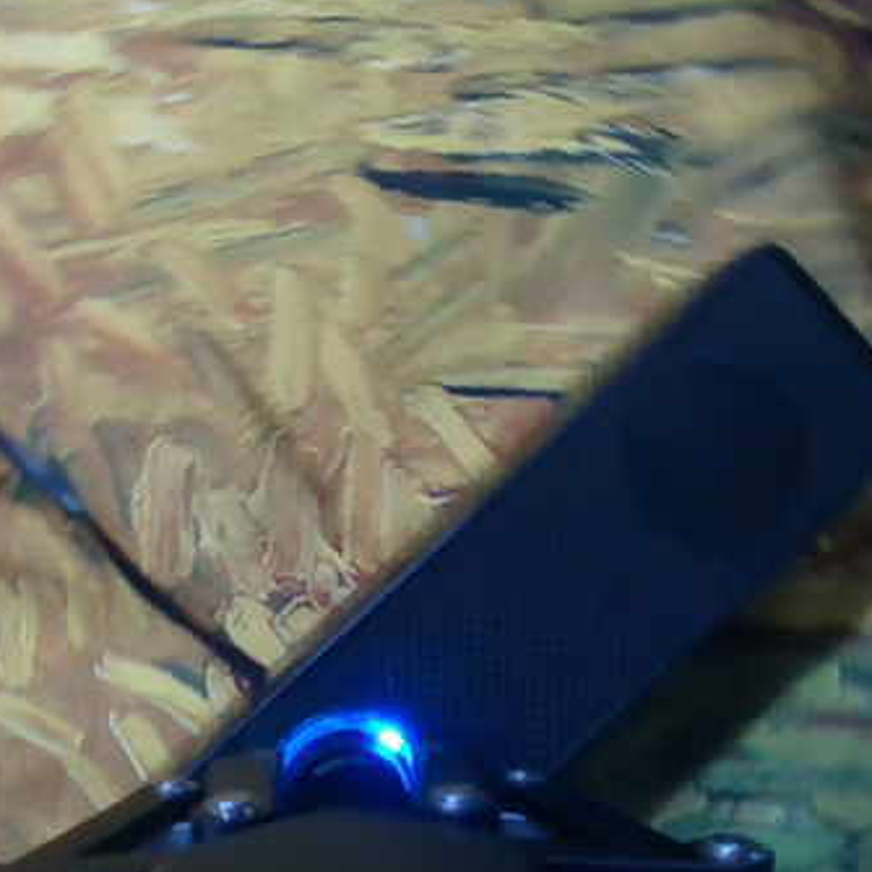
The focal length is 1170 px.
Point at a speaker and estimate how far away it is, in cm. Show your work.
Location: (737, 433)
Edge pixels: (490, 493), (661, 675)
Span in the image = √((661 − 490)² + (675 − 493)²) = 250 px
Physical span ≈ 5.6 cm
Distance = focal length × physical span / span in the image = 1170 × 5.6 / 250 = 26.2 cm
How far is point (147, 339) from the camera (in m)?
0.32
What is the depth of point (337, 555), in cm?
31.8
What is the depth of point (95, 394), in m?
0.32
